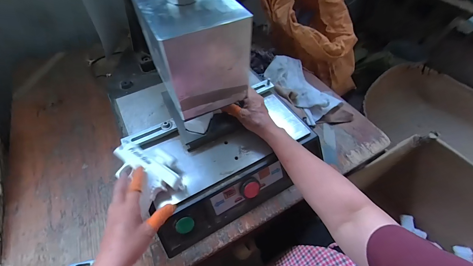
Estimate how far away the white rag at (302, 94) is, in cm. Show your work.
Endpoints: (273, 58), (326, 114)
True size ≈ 23.4 cm
Size in the image = √((326 - 273)² + (114 - 58)²) = 77 px
Focal length ≈ 220 px
Depth = focal length · true size / size in the image = 220 · 23.4 / 77 = 66.9 cm
